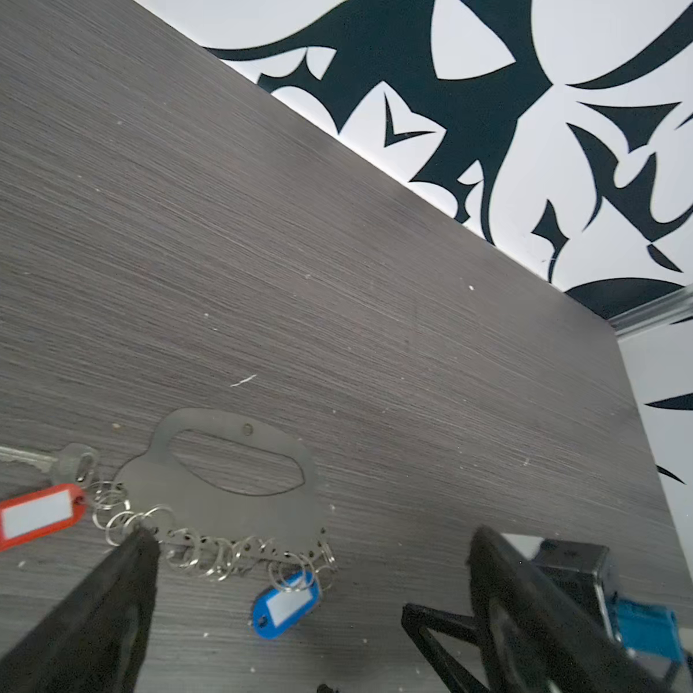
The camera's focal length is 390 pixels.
Question: To place the silver key at x=70, y=465 at the blue-tagged key at x=278, y=607, would a person move it down or up in the picture?
Answer: down

Question: Compared with the blue-tagged key at x=278, y=607, is the red key tag on the right or the left in the picture?
Answer: left

Question: Which direction, right or left, takes the gripper closer to the silver key at x=70, y=465?
Answer: left

